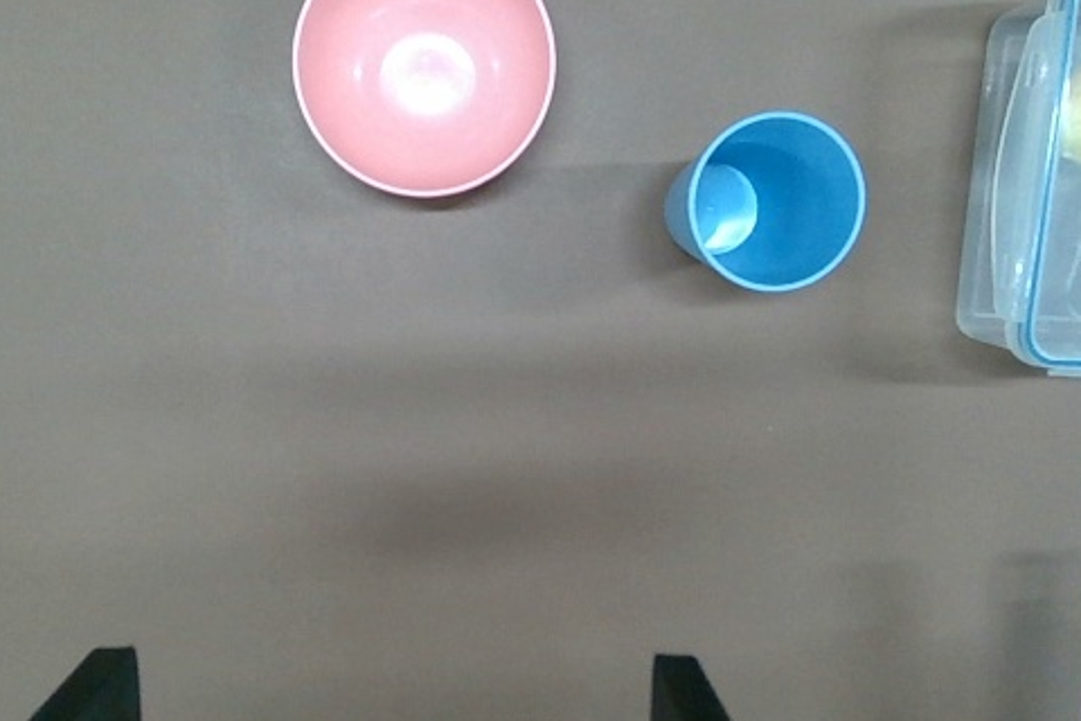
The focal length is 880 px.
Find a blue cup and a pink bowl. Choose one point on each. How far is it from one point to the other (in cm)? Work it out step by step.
Blue cup: pixel (766, 206), depth ≈ 49.4 cm
Pink bowl: pixel (422, 34), depth ≈ 48.1 cm
Difference across the image ≈ 21.6 cm
Depth difference = 49.4 - 48.1 = 1.3 cm
Total distance = √(difference across the image² + depth difference²) = √(21.6² + 1.3²) = 21.6 cm
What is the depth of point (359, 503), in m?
0.529
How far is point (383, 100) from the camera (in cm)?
48.6
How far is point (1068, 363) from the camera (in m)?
0.450
